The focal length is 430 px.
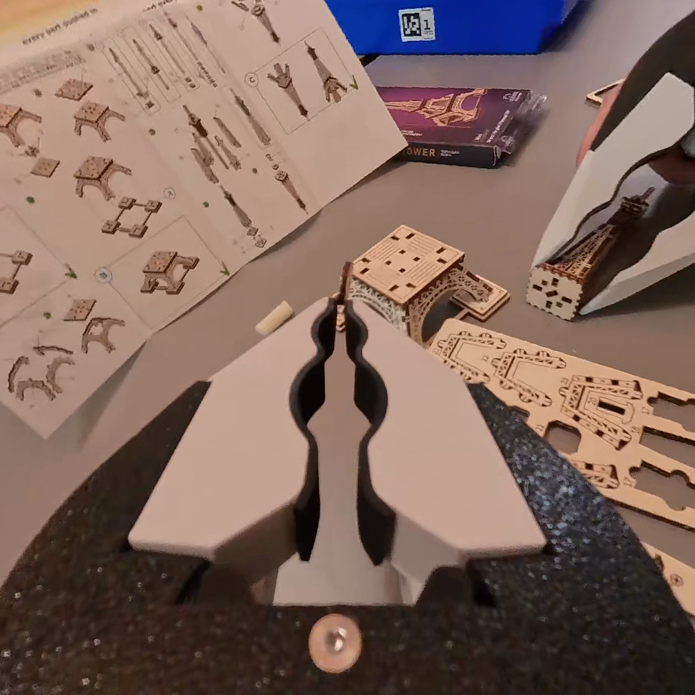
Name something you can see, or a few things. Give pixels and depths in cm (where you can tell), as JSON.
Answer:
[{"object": "cream peg", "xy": [273, 317]}, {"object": "instruction sheet", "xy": [76, 196], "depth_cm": 25.7}, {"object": "purple box", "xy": [458, 124], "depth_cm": 35.0}, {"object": "spire", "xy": [602, 244], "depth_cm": 23.9}]

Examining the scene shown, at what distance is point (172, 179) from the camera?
11.34 inches

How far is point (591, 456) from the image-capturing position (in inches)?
7.32

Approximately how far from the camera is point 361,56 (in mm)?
529

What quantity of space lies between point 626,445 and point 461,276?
11.2 centimetres

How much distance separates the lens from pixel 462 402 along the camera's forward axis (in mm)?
92

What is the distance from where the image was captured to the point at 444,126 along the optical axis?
0.353 m

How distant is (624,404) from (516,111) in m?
0.259

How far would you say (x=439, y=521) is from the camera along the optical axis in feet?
0.224

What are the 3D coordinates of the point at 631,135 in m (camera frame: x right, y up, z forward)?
(0.134, 0.100, 0.205)

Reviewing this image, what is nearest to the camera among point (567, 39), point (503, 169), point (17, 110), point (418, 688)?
point (418, 688)

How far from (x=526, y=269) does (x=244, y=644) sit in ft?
0.859

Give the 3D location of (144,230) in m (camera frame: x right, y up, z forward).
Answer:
(-0.133, 0.077, 0.280)

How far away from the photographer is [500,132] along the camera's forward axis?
332 millimetres

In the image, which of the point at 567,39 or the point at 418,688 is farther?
the point at 567,39

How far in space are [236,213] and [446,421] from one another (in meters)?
0.270

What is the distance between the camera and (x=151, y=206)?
282 mm

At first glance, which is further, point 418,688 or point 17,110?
point 17,110
